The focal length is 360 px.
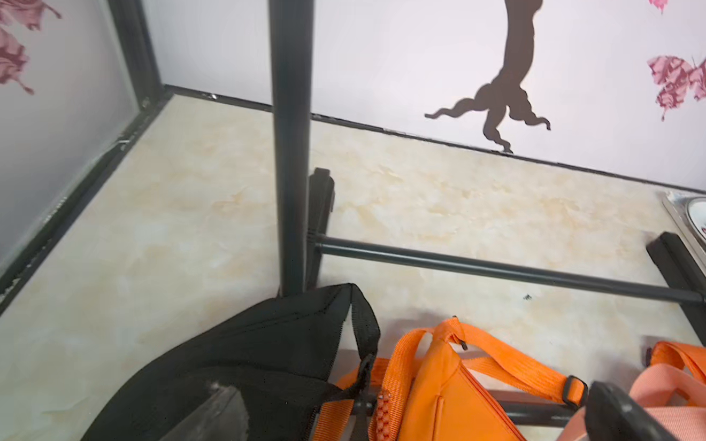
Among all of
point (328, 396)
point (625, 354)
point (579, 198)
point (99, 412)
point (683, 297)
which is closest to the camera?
point (328, 396)

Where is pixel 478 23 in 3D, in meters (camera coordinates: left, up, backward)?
(-0.199, 0.291, -0.532)

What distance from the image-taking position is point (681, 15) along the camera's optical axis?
1.633 ft

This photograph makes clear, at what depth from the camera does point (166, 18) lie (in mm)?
562

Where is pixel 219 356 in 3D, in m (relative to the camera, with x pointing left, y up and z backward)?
(0.103, -0.102, -0.313)

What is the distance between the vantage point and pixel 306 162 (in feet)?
0.773

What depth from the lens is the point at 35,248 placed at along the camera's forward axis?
1.466ft

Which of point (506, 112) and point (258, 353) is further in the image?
point (506, 112)

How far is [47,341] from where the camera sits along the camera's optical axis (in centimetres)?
35.7

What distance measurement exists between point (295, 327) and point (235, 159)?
0.947 ft

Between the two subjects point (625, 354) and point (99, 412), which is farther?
point (625, 354)

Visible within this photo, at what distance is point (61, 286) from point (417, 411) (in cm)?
34.9

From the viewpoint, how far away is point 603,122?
2.078 ft

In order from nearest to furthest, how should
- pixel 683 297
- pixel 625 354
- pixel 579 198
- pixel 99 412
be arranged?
pixel 99 412 → pixel 625 354 → pixel 683 297 → pixel 579 198

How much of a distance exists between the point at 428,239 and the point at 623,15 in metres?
0.472

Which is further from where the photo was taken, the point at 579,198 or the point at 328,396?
the point at 579,198

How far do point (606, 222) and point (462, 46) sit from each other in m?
0.372

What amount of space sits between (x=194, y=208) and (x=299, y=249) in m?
0.228

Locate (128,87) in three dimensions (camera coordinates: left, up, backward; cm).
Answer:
(32.6, 18.7, -59.0)

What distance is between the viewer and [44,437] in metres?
0.312

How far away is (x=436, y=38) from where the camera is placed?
550mm

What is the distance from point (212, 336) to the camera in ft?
1.064

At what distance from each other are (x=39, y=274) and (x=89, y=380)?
0.123 metres
